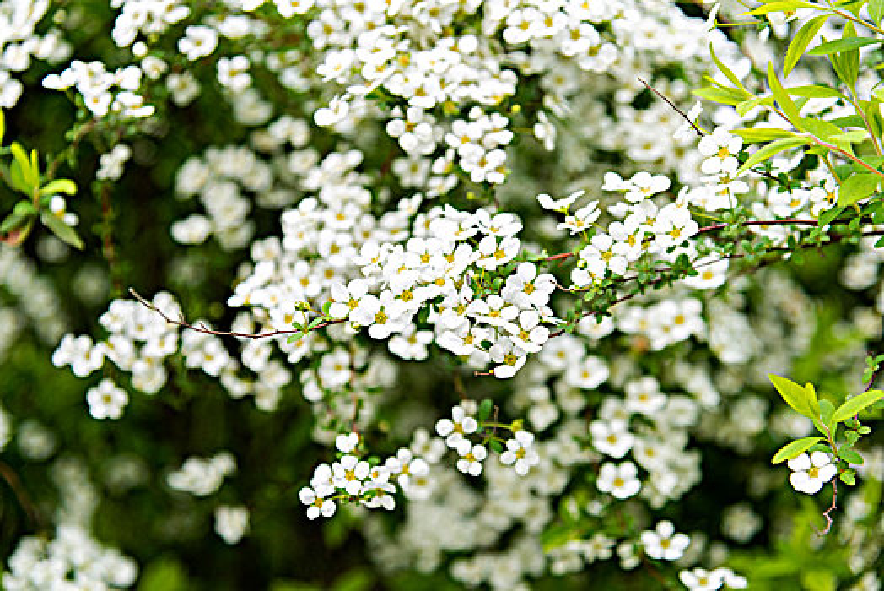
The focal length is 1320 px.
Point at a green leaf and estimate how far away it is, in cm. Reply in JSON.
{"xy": [770, 152], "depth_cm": 25.3}
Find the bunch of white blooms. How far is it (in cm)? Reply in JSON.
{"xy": [203, 473], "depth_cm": 36.5}
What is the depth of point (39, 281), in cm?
43.7
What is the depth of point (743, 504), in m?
0.41
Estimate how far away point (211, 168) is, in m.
0.38
